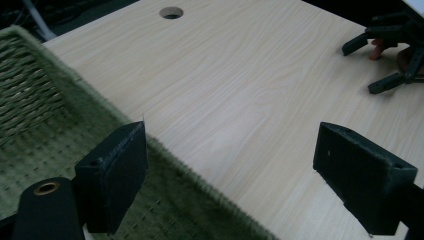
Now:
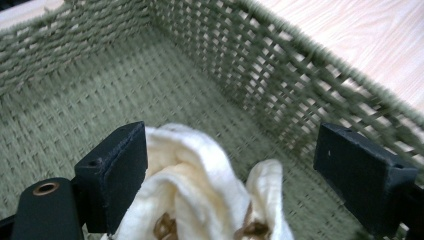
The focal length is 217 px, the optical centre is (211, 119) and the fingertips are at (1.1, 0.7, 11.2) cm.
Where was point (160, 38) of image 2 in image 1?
[77, 120]
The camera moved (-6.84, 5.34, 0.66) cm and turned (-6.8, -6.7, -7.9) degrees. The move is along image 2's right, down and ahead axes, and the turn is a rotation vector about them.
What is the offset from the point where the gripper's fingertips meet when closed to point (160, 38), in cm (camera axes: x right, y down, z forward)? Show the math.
Match in image 1: (77, 120)
Lens distortion: small
With the camera's turn undone = (77, 120) rotated by (6.8, 6.7, 7.9) degrees = (111, 79)
Parallax in x = 111 - 160 = -49 px
Pixels from centre = 111 - 211 = -100 px
Depth = (focal length · move right - pixels from centre · move ahead) / parallax = (217 · (-6.84) - (-100) · 0.66) / (-49) = (-1484.28 - (-66)) / (-49) = -1418.28 / (-49) = 28.9 cm
Right of the camera = (x - centre x) · depth / focal length = (160 - 211) · 28.9 / 217 = -6.8 cm
Down from the camera = (y - centre y) · depth / focal length = (38 - 119) · 28.9 / 217 = -10.8 cm
From the fingertips = (right, down, depth) - fingertips = (-6.8, -10.8, 28.9) - (1.1, 0.7, 11.2) = (-7.9, -11.5, 17.7) cm
Would the fingertips close on that exact spot? no
